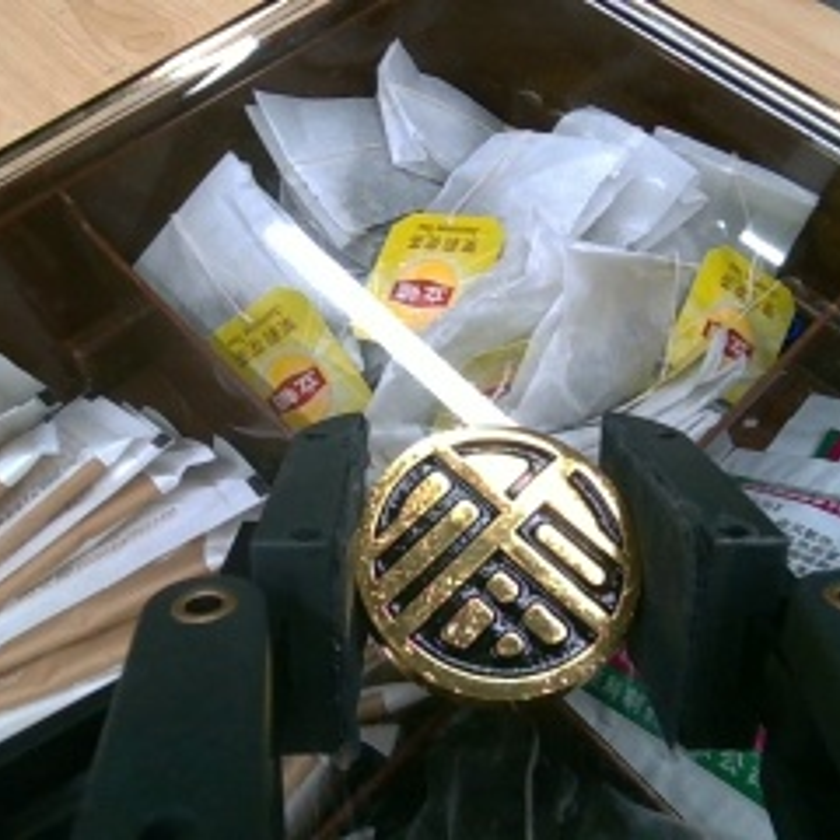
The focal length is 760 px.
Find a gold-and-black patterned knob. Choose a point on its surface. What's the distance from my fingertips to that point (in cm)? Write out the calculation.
Where the fingertips would meet: pixel (479, 464), depth: about 11.2 cm
Gold-and-black patterned knob: pixel (495, 568), depth: about 8.8 cm
Forward = object depth - fingertip depth = 8.8 - 11.2 = -2.4 cm
Right of the fingertips: about 0.0 cm
Down from the fingertips: about 1.1 cm
Straight-line distance = sqrt(forward^2 + right^2 + down^2) = sqrt((-2.4)^2 + 0.0^2 + 1.1^2) = 2.6 cm
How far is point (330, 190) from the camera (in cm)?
16.8
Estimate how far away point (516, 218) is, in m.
0.155
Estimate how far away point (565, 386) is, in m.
0.145
